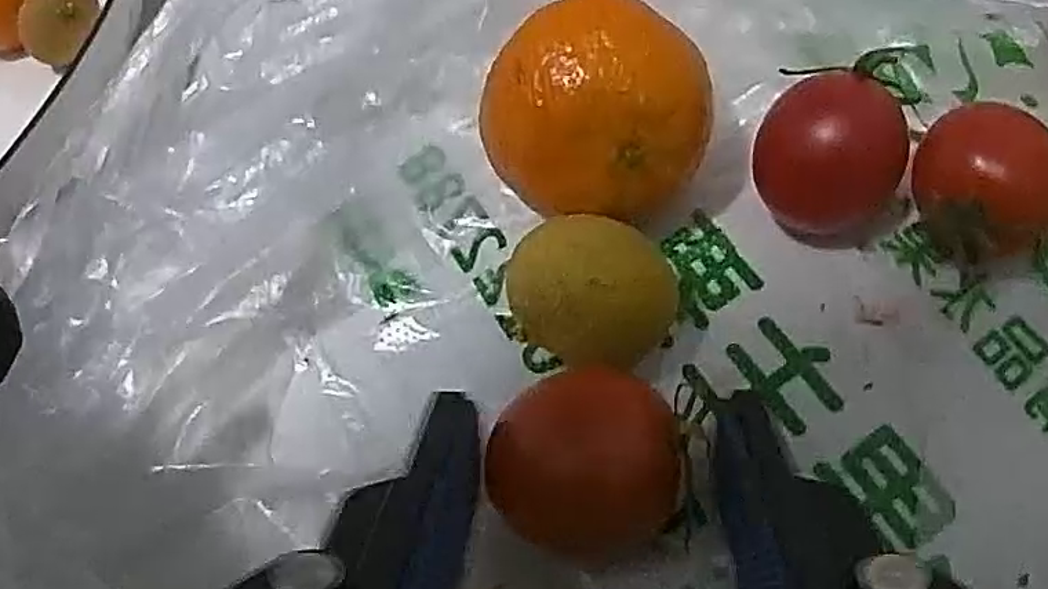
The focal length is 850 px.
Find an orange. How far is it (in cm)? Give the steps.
Pixel: (595, 119)
Endpoints: (482, 94), (712, 113)
Size in the image = √((712 - 482)² + (113 - 94)²) = 231 px
Actual size ≈ 3.9 cm
Depth = focal length × actual size / size in the image = 850 × 3.9 / 231 = 14.4 cm
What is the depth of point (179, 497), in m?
0.132
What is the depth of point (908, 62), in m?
0.155
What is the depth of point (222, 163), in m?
0.153
